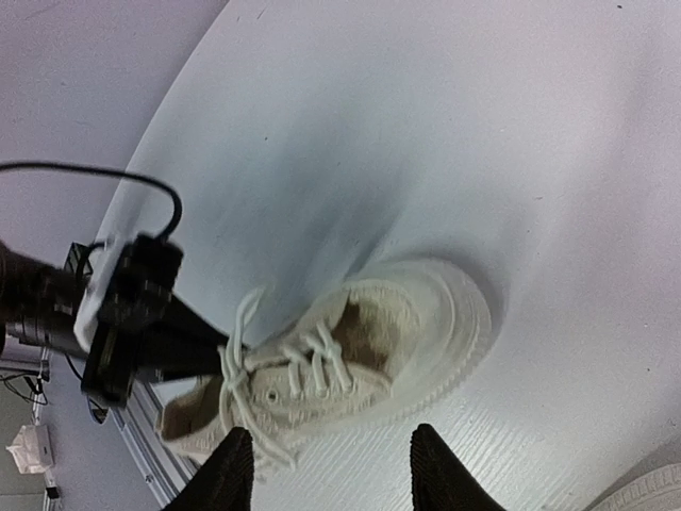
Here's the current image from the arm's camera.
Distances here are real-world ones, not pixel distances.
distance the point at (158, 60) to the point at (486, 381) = 68.5 cm
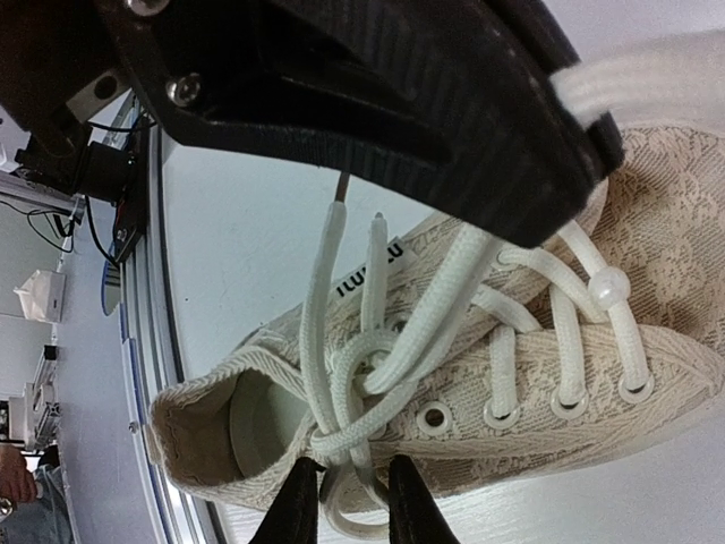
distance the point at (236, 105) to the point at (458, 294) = 5.0 cm
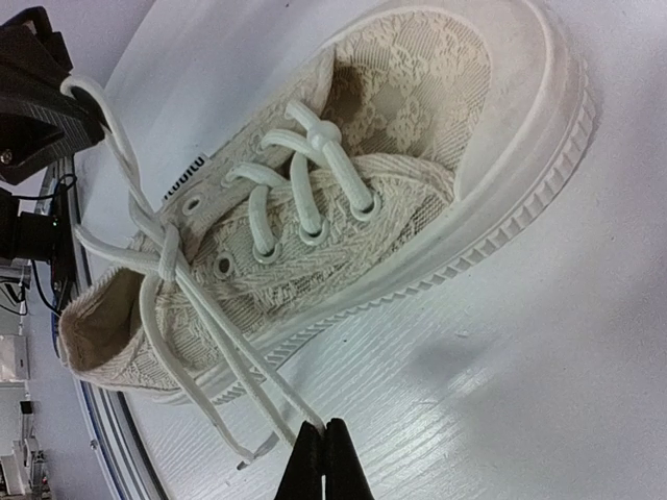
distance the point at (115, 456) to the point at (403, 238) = 32.9 cm
